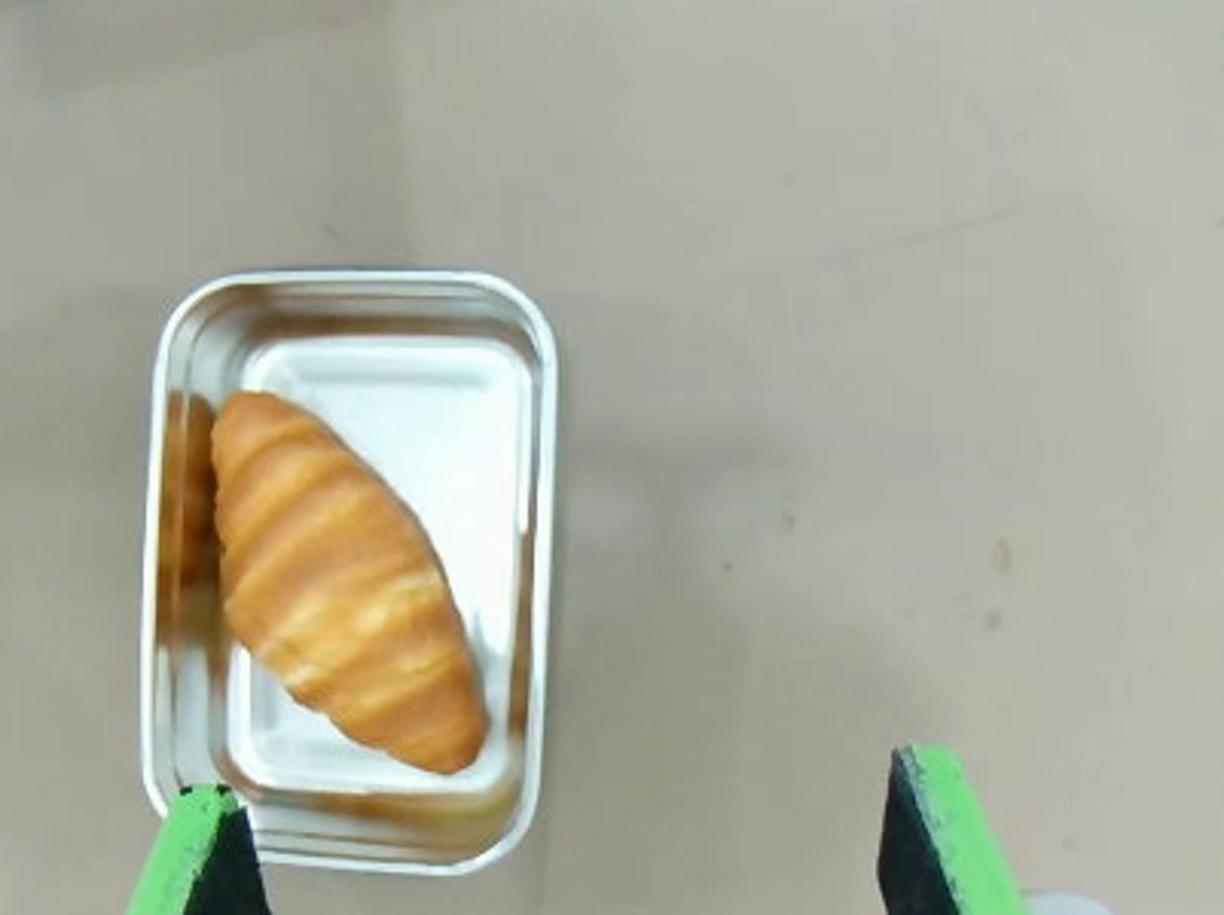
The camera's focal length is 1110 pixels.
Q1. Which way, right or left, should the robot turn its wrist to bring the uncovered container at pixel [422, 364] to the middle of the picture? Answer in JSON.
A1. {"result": "left"}

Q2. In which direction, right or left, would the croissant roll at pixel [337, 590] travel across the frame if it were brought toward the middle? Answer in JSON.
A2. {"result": "right"}

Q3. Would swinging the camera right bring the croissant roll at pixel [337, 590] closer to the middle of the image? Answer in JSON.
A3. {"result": "no"}

